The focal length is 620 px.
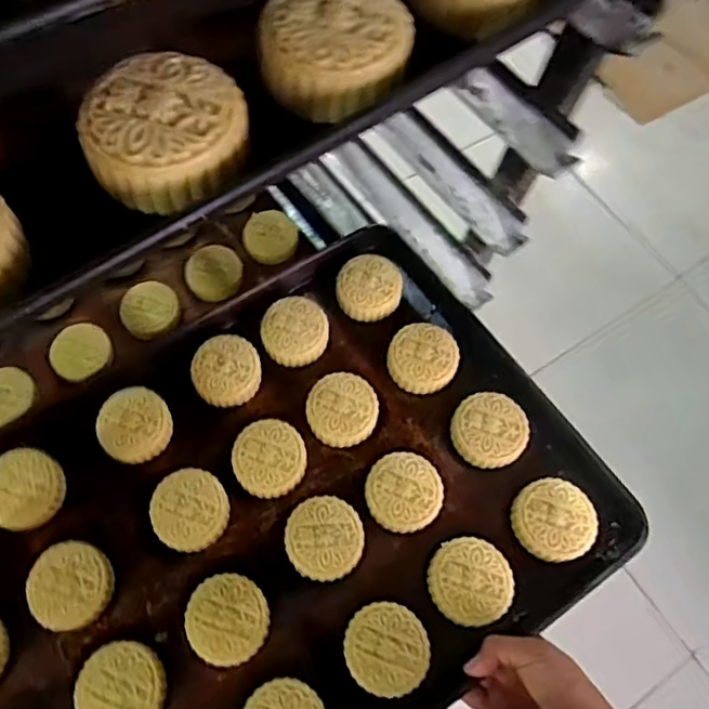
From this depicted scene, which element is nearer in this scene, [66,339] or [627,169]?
[66,339]

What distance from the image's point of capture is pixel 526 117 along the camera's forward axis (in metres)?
0.412

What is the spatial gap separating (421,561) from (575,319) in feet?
4.414

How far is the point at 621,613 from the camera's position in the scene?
53.14 inches

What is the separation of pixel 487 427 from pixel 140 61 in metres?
0.443

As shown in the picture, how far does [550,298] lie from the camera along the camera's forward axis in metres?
1.766

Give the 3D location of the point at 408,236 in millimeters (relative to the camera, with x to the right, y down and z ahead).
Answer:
(50, -112, 591)

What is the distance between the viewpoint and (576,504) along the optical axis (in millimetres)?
564

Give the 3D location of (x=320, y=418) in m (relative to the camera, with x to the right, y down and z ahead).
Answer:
(-0.032, 0.059, 0.584)

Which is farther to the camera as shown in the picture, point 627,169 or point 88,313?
point 627,169

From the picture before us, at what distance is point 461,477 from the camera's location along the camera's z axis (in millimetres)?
596

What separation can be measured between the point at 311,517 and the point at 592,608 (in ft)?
3.454

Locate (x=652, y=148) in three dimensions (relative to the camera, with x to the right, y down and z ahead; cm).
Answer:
(82.7, -57.7, 178.7)

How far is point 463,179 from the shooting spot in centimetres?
50.7

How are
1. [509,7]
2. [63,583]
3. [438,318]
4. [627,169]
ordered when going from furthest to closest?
1. [627,169]
2. [438,318]
3. [63,583]
4. [509,7]

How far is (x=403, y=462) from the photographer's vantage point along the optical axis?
1.865 ft

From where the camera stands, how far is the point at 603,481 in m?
0.584

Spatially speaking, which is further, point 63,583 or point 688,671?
point 688,671

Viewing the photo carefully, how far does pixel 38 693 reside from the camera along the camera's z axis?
1.621ft

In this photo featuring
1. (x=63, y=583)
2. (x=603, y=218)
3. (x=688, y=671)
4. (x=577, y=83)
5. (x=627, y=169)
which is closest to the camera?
(x=577, y=83)

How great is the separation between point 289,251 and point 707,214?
1496mm

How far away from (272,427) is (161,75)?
377mm

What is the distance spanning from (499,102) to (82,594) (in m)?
0.495
